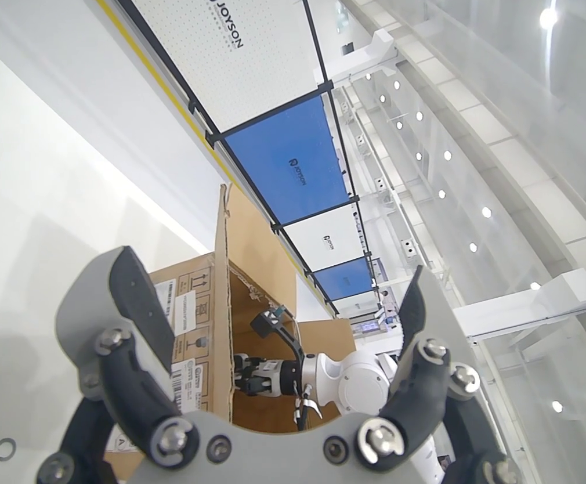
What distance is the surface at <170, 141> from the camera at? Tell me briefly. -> Roughly 189 cm.
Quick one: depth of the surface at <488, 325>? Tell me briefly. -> Depth: 445 cm.
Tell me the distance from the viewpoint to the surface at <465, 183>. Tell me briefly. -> Looks like 592 cm.
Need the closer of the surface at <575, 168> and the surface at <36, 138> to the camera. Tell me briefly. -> The surface at <36, 138> is closer to the camera.
